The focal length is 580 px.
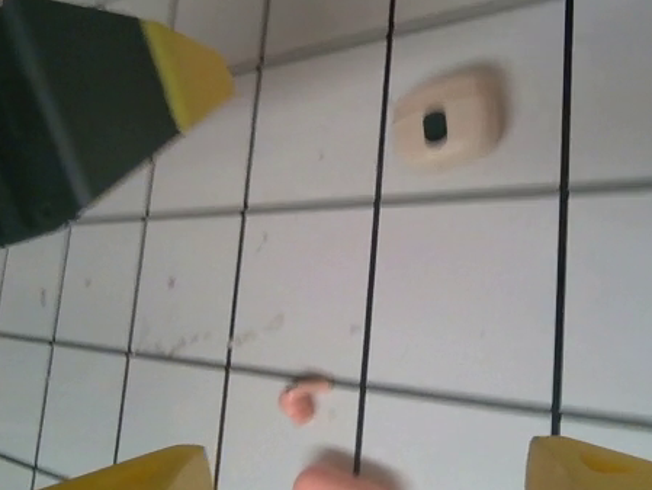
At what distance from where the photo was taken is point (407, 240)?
0.303m

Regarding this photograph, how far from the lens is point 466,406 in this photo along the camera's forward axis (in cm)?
26.8

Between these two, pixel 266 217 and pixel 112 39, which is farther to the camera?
pixel 266 217

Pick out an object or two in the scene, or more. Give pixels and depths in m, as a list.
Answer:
- case (447,117): 0.275 m

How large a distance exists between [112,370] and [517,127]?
328 millimetres

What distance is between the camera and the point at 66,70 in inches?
6.48

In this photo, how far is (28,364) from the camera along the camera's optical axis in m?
0.493

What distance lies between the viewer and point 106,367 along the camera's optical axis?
43.2 cm

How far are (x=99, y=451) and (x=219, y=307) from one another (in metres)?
0.153

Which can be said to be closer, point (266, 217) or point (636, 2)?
point (636, 2)

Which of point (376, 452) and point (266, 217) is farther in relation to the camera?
point (266, 217)

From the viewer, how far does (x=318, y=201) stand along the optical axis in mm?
342

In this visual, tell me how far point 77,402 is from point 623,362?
0.386 meters

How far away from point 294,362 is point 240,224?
100 mm

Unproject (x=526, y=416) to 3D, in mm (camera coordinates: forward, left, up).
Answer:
(251, -90, -77)

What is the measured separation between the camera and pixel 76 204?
0.169 m

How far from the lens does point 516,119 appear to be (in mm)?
279

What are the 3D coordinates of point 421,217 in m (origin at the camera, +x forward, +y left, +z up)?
(0.300, -0.051, 0.014)
